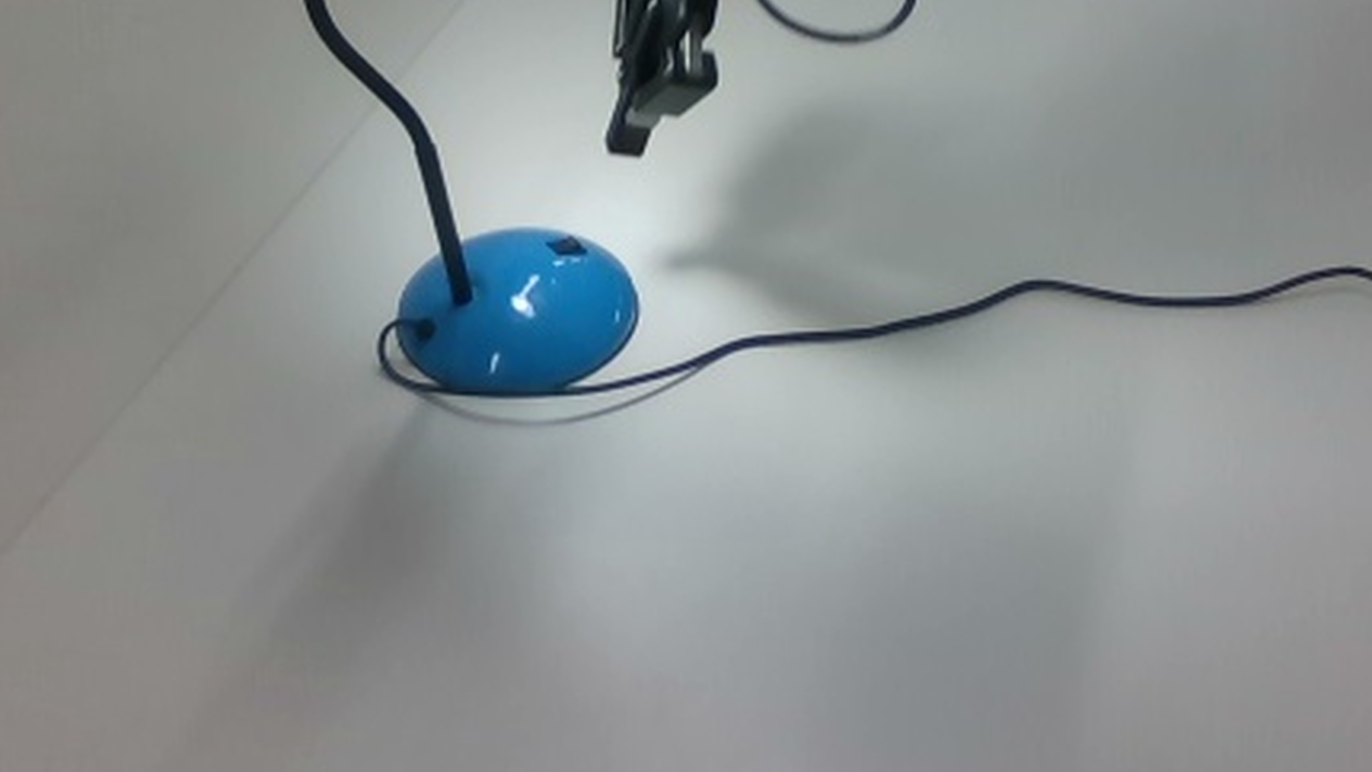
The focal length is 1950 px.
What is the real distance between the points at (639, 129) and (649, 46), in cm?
5.6
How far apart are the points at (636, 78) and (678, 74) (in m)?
0.06
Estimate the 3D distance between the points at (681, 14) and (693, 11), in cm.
0.7
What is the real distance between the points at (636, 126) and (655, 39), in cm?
6.0
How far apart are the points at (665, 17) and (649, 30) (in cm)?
1.4
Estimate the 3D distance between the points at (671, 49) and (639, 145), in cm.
7.6
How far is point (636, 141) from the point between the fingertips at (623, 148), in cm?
1.9
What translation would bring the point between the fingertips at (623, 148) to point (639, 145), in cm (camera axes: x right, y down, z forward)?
0.9, -0.1, -1.7
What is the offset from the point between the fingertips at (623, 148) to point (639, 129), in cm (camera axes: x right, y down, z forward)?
0.9, -1.0, -2.4
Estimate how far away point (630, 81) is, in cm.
106.4
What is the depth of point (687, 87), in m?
1.01
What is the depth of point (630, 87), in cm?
106.3
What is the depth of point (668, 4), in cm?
102.3
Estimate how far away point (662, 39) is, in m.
1.03
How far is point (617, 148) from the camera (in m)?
1.09
